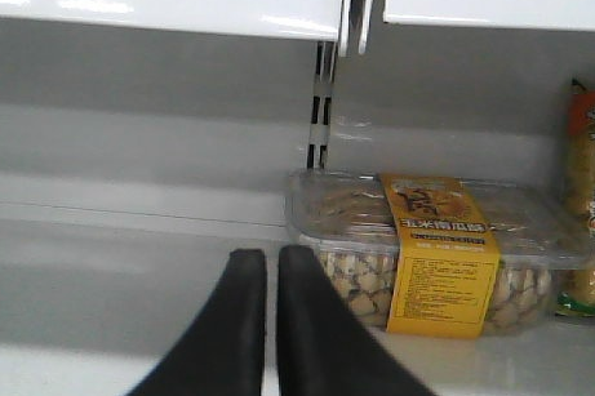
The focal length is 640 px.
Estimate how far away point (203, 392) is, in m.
0.071
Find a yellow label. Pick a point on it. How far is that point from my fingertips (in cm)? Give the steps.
Where the fingertips would meet: pixel (266, 293), depth ≈ 12.0 cm
Yellow label: pixel (451, 256), depth ≈ 46.9 cm
Forward = object depth − fingertip depth = 46.9 − 12.0 = 34.9 cm
Right of the fingertips ≈ 13.6 cm
Down from the fingertips ≈ 6.0 cm
Distance = √(forward² + right² + down²) = √(34.9² + 13.6² + 6.0²) = 37.9 cm
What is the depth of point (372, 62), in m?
0.597
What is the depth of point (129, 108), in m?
0.633
